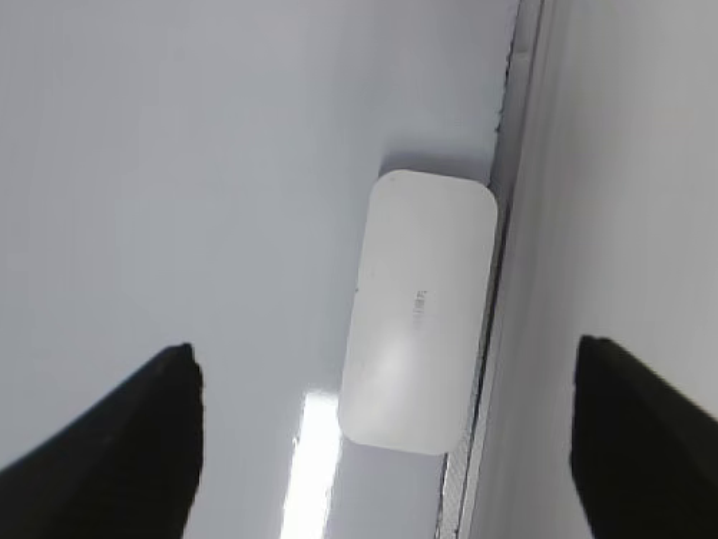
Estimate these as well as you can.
Prompt: Tell me the distance from the camera to the point at (553, 310). Report lengths in mm. Use a full sentence.
Response: The point at (553, 310) has a depth from the camera of 360 mm.

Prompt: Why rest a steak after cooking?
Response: Resting lets the juices settle back into the meat so less runs out when it's cut.

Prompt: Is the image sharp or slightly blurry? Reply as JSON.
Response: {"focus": "slightly blurry"}

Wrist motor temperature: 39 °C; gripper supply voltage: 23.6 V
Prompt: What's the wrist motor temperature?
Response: The wrist motor temperature is 39 °C.

Prompt: Give an estimate of the distance between the point at (397, 465) and the spot near (383, 347). Report lengths in mm. Use a full sentence.
Response: The vector from the point at (397, 465) to the spot near (383, 347) has a length of 60 mm.

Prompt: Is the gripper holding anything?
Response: No, the gripper's fingers are open with nothing held between them.

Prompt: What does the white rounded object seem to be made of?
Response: Smooth plastic, it seems.

